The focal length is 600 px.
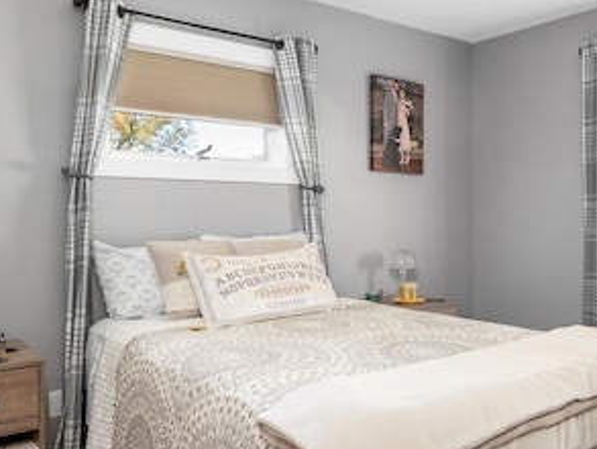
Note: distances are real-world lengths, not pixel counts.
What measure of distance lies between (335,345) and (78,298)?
127cm

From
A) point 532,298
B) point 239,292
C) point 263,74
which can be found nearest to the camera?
point 239,292

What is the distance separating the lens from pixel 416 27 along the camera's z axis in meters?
4.30

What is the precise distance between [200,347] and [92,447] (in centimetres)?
71

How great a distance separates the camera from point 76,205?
2.78m

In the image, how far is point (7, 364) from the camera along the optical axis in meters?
2.21

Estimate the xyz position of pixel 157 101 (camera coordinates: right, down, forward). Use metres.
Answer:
(-0.73, -0.64, 3.14)

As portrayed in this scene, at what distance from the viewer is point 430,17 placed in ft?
13.5

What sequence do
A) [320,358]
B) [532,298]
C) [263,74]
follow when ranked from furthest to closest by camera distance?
[532,298]
[263,74]
[320,358]

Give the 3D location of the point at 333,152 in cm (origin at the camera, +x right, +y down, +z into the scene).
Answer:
(23, -47, 387)

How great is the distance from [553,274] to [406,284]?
1.09 metres

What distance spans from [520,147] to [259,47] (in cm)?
207

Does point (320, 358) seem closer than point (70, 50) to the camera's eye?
Yes

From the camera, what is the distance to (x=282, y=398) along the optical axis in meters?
1.53

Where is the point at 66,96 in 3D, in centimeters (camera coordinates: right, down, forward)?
(-109, -60, 286)

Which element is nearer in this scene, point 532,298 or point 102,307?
point 102,307

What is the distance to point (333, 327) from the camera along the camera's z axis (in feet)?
8.25

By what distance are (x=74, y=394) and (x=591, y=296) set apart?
3078 millimetres

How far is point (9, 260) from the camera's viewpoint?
8.88 ft

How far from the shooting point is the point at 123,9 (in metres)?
2.94

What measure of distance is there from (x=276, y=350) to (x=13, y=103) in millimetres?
1674

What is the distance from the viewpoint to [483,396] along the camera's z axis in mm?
1428

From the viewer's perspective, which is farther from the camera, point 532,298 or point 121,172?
point 532,298
